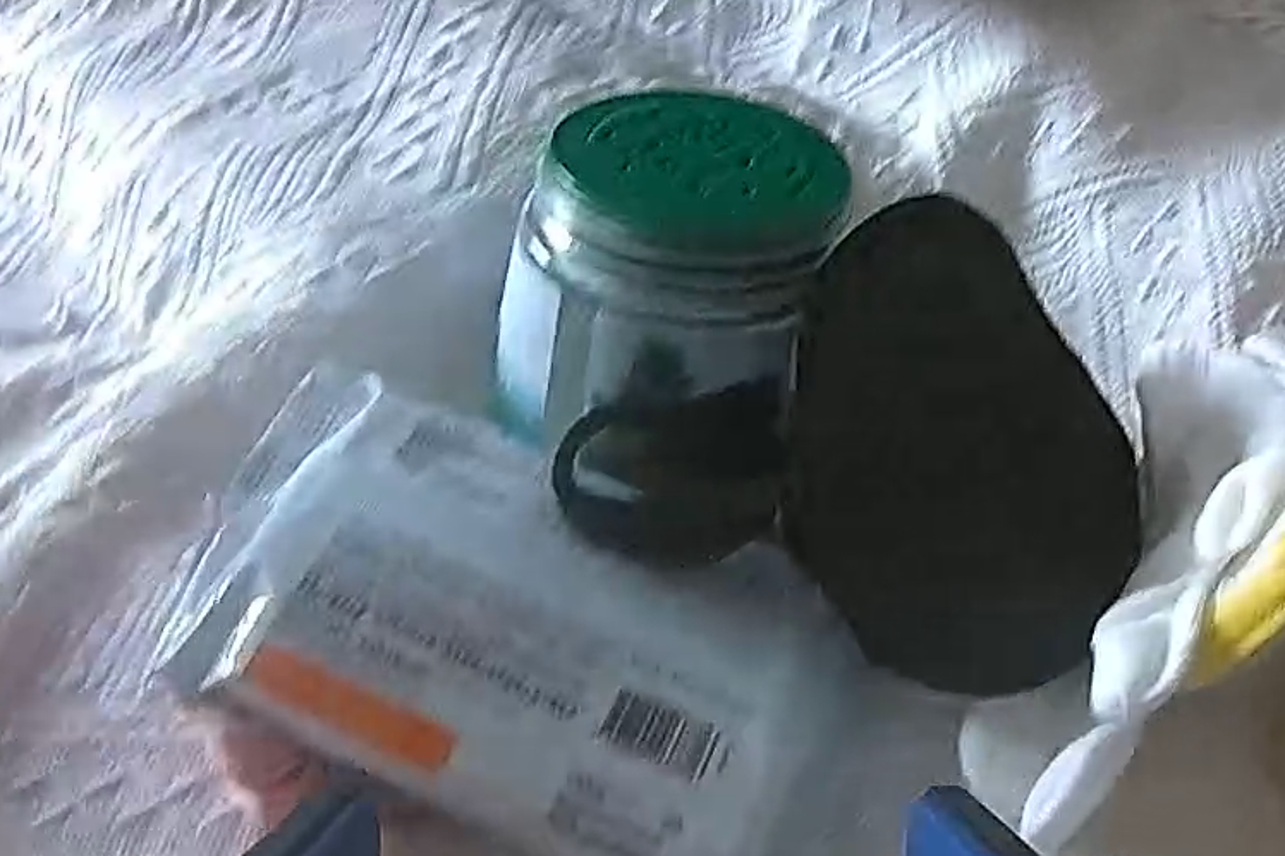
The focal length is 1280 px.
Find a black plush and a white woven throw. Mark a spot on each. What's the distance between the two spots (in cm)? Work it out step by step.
Black plush: pixel (961, 489), depth: about 24.8 cm
White woven throw: pixel (177, 93), depth: about 36.4 cm
Difference across the image: about 24.1 cm
Depth difference = 36.4 - 24.8 = 11.6 cm
Total distance = sqrt(difference across the image^2 + depth difference^2) = sqrt(24.1^2 + 11.6^2) = 26.7 cm
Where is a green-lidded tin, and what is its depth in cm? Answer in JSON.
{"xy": [684, 217], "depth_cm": 24.4}
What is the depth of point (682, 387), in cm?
25.2
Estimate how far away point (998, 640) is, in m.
0.24
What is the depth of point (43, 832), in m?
0.22
